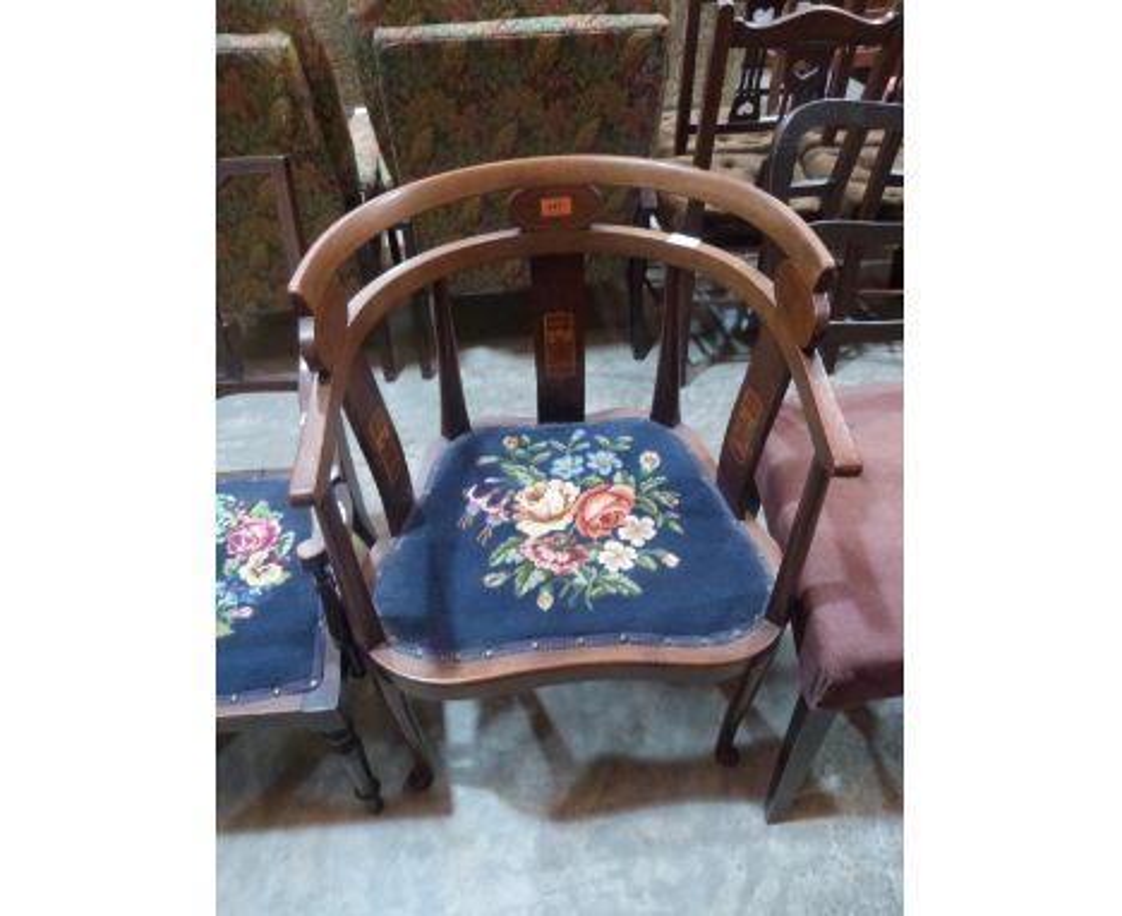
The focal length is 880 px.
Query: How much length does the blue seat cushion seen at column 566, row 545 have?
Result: 19.1 inches end to end.
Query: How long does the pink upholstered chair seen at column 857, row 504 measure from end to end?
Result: My estimate is 36.2 inches.
